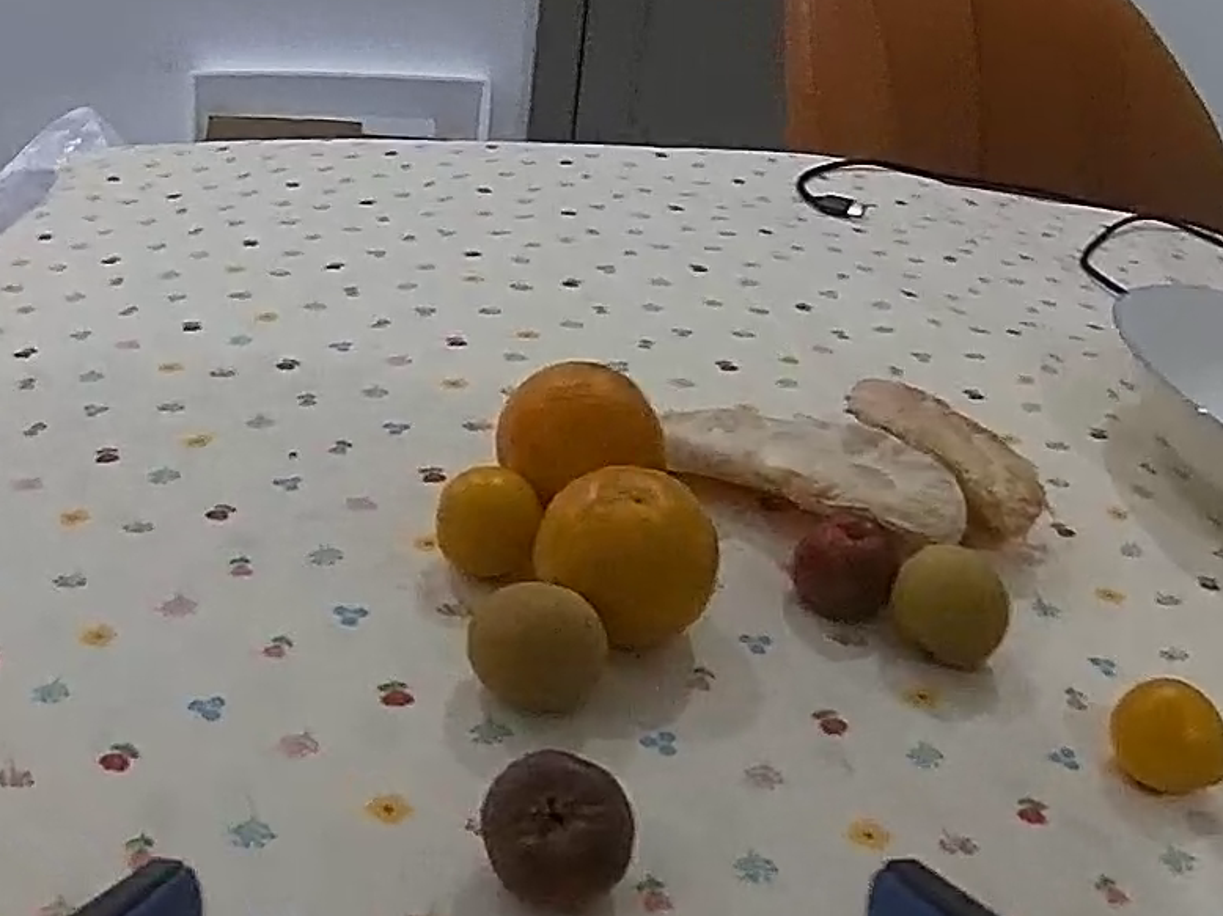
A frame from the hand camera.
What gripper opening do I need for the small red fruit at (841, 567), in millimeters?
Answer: 25
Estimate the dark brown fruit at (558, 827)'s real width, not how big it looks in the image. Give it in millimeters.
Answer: 27
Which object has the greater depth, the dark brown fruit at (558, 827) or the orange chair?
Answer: orange chair
